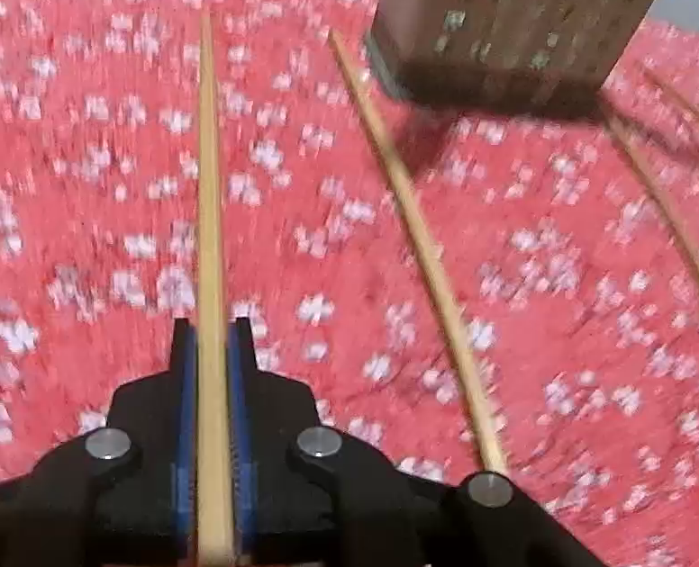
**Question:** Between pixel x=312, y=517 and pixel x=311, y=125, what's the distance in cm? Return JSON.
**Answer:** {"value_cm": 18.1}

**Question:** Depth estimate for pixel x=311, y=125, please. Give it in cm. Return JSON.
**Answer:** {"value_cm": 22.4}

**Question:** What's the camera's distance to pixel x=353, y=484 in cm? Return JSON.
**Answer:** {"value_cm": 7.5}

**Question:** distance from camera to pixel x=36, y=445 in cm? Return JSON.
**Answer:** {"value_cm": 13.0}

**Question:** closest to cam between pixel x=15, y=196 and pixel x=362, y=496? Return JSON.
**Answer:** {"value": "pixel x=362, y=496"}

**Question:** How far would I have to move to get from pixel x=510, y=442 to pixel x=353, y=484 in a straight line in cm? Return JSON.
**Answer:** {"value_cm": 11.1}

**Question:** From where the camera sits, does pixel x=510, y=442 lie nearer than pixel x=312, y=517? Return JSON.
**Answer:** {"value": false}

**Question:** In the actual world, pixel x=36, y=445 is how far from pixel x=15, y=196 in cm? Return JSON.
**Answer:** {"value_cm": 9.2}

